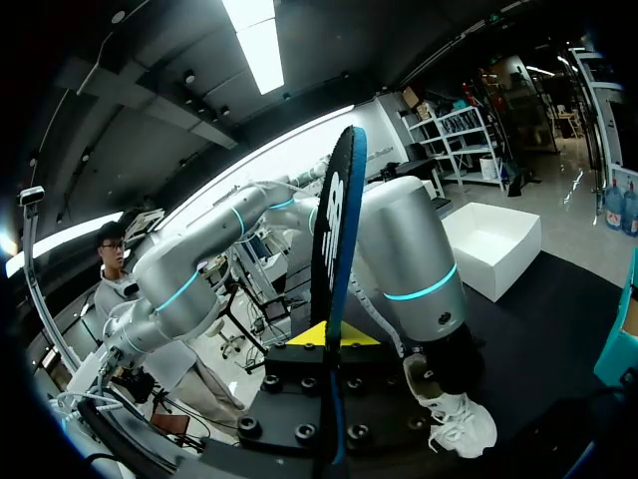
Would you say the surface at <223, 146> lies more than 600 cm from where the camera is? True or false?
Answer:
false
Which is the far one, the surface at <290, 142> or the surface at <268, 102>?
Answer:
surface at <290, 142>
Let me know whether the surface at <259, 114> is farther from the camera than 200 cm. True or false?
Answer:
true
Find the depth of the surface at <307, 284>. Use cm. No need to be exact.
Answer:
125
What is the depth value of the surface at <449, 157>, in cm? No need to be exact.
Answer:
350
Need depth of the surface at <387, 102> from the camera. Use cm. No need to be exact.
Answer:
412
Distance, the surface at <307, 284> to the surface at <223, 146>, in cm? No need to be exact.
Answer:
403
